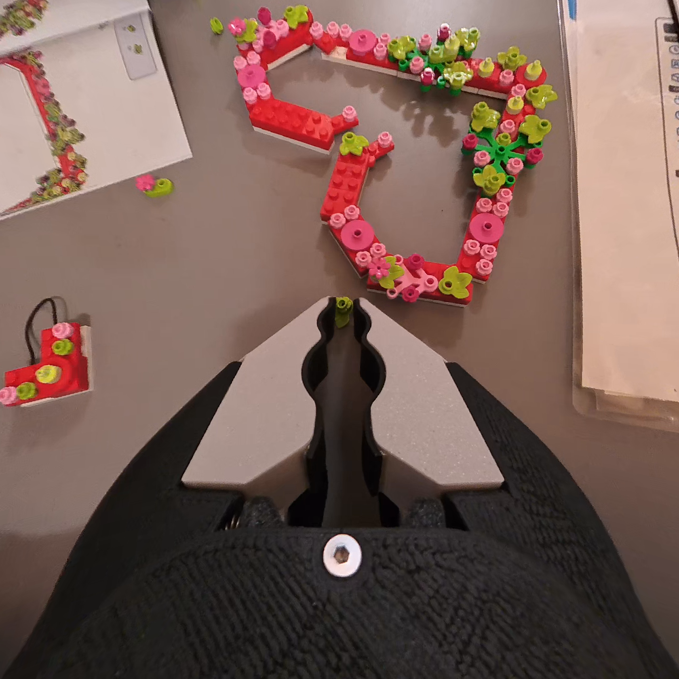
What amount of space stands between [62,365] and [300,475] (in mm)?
141

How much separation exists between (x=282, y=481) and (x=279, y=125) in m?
0.183

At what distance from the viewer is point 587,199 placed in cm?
16.4

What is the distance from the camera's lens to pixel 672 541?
0.131 meters

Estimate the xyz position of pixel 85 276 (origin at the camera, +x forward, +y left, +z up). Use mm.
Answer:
(174, 134, 33)

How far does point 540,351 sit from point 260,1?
0.910 ft

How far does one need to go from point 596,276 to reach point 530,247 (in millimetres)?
33

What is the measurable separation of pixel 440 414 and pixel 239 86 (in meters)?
0.225

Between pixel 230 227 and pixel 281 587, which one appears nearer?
pixel 281 587

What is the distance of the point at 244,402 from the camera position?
0.084m

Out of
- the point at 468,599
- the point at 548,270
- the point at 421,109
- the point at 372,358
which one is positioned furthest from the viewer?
the point at 421,109

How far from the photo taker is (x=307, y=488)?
0.251ft

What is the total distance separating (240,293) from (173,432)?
101 millimetres

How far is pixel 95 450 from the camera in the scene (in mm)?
154

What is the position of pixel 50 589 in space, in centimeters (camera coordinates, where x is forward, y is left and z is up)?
(14.2, 12.0, -10.4)

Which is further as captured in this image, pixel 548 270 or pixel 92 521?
pixel 548 270

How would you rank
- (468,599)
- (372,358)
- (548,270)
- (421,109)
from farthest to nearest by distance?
(421,109) > (548,270) > (372,358) > (468,599)

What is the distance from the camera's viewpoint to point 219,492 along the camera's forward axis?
0.065 meters

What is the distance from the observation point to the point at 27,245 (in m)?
0.180

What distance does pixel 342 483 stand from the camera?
144mm

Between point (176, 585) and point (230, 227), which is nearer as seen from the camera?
point (176, 585)

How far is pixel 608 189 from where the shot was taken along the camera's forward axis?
0.165 metres

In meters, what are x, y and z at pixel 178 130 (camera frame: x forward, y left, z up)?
(0.191, 0.094, 0.123)
